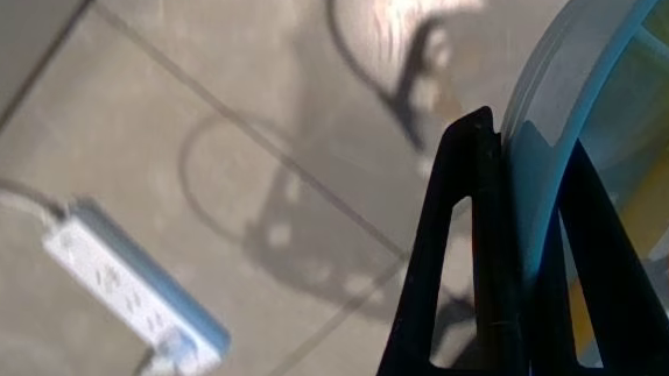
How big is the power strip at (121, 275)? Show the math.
Actual span ≈ 21.4 cm
Endpoints: (62, 219), (215, 366)
Span in the image = √((215 − 62)² + (366 − 219)²) = 212 px
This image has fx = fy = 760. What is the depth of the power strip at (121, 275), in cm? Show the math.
Depth = focal length × actual span ÷ span in the image = 760 × 21.4 ÷ 212 = 76.7 cm
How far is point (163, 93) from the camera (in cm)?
69.9
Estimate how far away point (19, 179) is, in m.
0.75
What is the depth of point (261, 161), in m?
0.73
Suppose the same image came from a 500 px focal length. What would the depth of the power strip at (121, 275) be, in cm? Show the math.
Depth = focal length × actual span ÷ span in the image = 500 × 21.4 ÷ 212 = 50.5 cm
